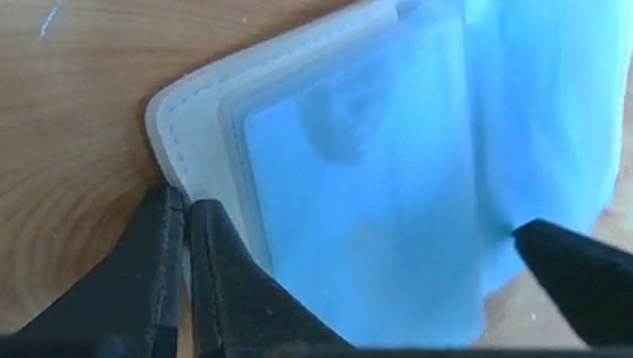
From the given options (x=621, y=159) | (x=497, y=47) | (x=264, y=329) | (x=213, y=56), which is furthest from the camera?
(x=621, y=159)

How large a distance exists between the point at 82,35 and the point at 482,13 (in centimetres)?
10.6

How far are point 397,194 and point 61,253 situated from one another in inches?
3.41

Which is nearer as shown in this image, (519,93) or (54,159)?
(54,159)

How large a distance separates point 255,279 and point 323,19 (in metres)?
0.076

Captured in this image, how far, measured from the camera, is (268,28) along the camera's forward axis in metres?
0.155

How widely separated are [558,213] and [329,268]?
0.285ft

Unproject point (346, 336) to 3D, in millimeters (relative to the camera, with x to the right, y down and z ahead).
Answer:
(6, 38, 199)

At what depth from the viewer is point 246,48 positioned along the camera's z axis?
0.152m

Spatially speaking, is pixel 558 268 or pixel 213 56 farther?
pixel 558 268

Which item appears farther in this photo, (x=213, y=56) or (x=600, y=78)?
(x=600, y=78)

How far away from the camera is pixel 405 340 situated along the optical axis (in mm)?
215

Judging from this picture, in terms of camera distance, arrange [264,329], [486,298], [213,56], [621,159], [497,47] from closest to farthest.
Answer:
1. [264,329]
2. [213,56]
3. [497,47]
4. [486,298]
5. [621,159]

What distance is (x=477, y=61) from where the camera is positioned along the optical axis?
0.660ft

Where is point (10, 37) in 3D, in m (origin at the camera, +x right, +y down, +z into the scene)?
(-0.048, -0.022, 0.118)

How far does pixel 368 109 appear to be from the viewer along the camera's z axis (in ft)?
0.593

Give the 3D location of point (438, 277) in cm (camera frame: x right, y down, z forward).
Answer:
(3.0, 2.5, 21.5)

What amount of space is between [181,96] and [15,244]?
3.9 centimetres

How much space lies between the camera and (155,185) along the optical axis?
14.6cm

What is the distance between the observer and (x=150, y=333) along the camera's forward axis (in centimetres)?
8.3

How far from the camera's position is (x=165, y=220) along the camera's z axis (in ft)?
0.406

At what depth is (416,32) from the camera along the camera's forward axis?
0.598ft

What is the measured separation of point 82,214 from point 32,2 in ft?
0.129
